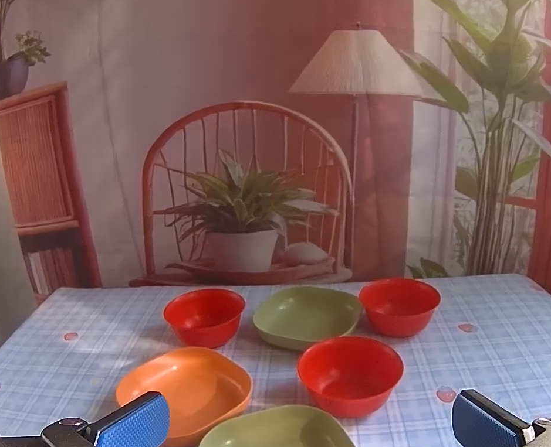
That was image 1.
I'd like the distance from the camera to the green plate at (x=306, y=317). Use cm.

65.7 cm

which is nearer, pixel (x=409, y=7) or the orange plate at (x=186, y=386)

The orange plate at (x=186, y=386)

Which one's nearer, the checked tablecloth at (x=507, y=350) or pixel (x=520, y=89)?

The checked tablecloth at (x=507, y=350)

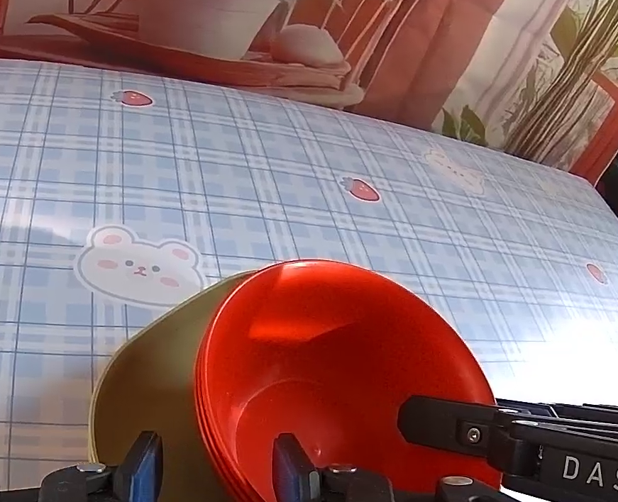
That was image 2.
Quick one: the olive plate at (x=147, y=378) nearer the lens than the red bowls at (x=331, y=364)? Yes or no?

Yes

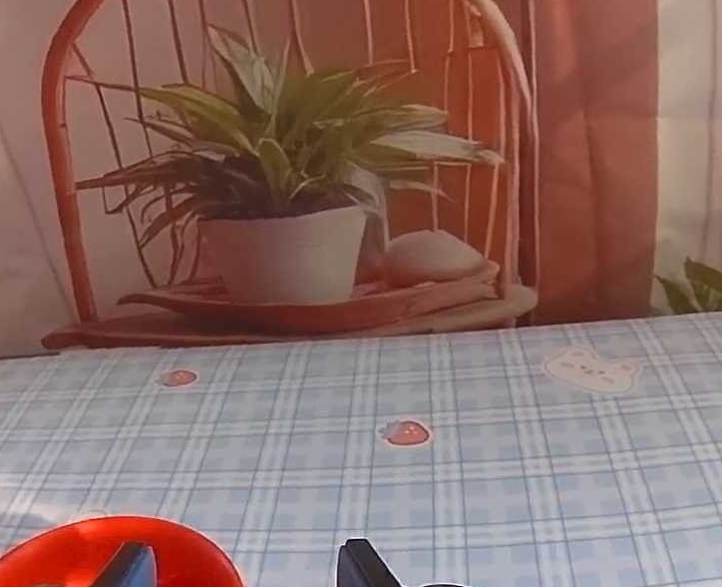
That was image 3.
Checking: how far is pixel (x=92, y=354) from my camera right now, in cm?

59.0 cm

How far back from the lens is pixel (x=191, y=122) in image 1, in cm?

80.5 cm

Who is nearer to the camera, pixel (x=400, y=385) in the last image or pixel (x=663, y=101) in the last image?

Pixel (x=400, y=385) in the last image

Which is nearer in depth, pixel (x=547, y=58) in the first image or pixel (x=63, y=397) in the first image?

Pixel (x=63, y=397) in the first image

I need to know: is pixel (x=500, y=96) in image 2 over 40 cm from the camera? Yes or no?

Yes

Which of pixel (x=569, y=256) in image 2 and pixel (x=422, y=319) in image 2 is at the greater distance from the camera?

Pixel (x=569, y=256) in image 2

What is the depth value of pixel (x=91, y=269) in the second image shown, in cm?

25.5 cm

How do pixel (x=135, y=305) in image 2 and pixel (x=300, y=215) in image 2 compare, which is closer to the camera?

Pixel (x=135, y=305) in image 2

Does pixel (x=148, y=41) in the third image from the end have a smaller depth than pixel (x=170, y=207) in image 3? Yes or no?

No

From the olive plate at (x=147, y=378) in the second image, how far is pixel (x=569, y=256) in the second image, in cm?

44.3 cm

